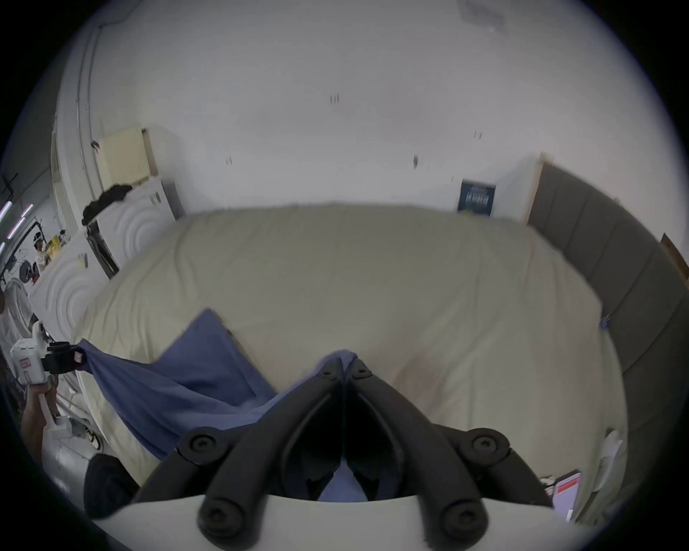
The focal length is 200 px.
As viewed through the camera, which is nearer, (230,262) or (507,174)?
(230,262)

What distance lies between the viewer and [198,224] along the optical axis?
2.896 ft

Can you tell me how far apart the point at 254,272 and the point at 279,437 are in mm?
525

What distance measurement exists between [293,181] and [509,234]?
3.246ft

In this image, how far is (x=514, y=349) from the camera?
27.8 cm

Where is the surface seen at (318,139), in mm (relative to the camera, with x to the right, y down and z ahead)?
(-120, -616, 781)

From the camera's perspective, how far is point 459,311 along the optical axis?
36.6 centimetres

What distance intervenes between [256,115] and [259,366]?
1.070 meters

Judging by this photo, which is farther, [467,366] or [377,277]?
[377,277]

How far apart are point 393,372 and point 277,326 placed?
0.761 feet

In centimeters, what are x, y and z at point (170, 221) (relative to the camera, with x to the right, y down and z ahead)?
(-125.4, -39.0, 107.8)

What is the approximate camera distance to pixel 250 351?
33.5 cm

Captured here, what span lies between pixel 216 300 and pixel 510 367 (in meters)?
0.646

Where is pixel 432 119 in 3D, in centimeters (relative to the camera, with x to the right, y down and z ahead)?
(36.0, -63.8, 62.4)

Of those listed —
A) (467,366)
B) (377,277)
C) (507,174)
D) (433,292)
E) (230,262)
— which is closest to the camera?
(467,366)

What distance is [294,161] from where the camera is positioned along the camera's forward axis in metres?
0.872

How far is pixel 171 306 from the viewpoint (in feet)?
1.400

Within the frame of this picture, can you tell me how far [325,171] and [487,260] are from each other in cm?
77.3

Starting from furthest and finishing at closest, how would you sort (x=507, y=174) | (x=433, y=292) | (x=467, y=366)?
(x=507, y=174) > (x=433, y=292) > (x=467, y=366)

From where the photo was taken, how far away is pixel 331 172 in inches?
34.44

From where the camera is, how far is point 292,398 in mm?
71

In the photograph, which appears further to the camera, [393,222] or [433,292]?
[393,222]

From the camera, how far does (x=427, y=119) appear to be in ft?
2.060
